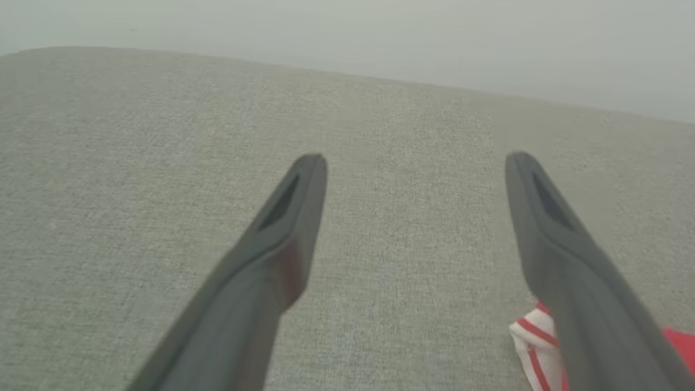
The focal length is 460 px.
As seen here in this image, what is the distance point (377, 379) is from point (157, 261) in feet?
0.414

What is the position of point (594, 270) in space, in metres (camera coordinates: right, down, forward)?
(0.039, 0.012, 0.069)

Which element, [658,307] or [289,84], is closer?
[658,307]

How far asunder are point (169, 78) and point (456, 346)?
1.106 feet

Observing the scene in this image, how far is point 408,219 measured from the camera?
283 mm

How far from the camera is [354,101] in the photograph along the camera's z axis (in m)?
0.406

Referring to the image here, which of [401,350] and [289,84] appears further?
[289,84]

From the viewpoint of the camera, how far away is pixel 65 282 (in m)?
0.246

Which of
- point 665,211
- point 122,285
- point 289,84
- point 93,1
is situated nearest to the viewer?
point 122,285

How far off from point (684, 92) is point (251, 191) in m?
0.680

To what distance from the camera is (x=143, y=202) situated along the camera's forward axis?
288mm

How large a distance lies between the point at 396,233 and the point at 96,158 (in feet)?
0.652

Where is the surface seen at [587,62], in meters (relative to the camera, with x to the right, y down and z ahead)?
(0.352, -0.194, 0.606)

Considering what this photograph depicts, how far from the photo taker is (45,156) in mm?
319

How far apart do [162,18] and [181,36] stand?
0.108 feet

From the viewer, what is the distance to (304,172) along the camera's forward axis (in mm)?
99

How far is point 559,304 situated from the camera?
74 mm

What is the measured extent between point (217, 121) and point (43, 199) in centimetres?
11.8

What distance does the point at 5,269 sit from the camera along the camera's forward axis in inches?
9.89

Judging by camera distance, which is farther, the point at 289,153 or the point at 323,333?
the point at 289,153

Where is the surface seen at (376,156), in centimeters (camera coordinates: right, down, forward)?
(2.1, -2.9, 33.3)

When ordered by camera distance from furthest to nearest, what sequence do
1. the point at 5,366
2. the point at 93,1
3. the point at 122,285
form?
the point at 93,1, the point at 122,285, the point at 5,366

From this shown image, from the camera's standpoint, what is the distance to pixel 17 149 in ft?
1.069
